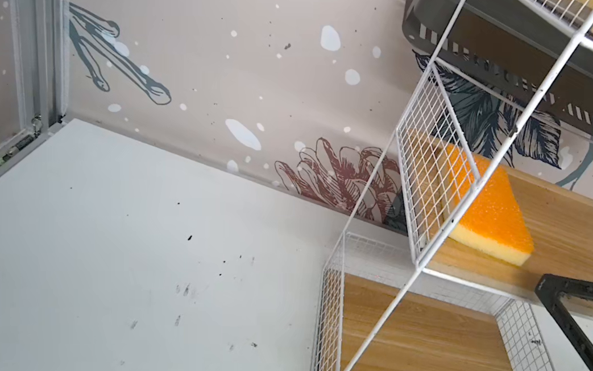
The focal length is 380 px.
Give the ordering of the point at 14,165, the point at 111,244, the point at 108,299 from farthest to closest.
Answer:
1. the point at 14,165
2. the point at 111,244
3. the point at 108,299

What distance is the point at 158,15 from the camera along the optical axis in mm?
579

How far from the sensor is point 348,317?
496 mm

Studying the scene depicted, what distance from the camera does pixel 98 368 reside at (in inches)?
15.86

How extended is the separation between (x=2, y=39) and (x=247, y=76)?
28.6 centimetres

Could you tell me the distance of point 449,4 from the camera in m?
0.350

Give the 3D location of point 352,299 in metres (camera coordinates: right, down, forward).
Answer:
(0.080, 0.145, 0.519)

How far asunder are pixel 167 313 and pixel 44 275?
0.122 meters

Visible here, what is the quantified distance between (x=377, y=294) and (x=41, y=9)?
1.825 feet

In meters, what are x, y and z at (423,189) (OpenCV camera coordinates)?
(0.112, 0.003, 0.320)

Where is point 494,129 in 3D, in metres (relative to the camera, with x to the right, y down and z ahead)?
(0.332, -0.088, 0.588)

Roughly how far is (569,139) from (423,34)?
378mm

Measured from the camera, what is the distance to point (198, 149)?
68.2 cm

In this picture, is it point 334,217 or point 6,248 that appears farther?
point 334,217

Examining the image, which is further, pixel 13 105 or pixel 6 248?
pixel 13 105

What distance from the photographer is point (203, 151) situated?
68.2cm

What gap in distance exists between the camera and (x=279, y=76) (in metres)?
0.598

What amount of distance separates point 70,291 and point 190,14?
0.351 meters

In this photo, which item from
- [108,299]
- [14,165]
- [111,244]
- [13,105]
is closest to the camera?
[108,299]

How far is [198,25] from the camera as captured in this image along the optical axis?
57.8 centimetres

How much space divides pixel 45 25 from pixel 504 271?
24.60 inches

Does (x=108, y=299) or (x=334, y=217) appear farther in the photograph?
(x=334, y=217)

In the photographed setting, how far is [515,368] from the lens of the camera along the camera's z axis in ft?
1.716
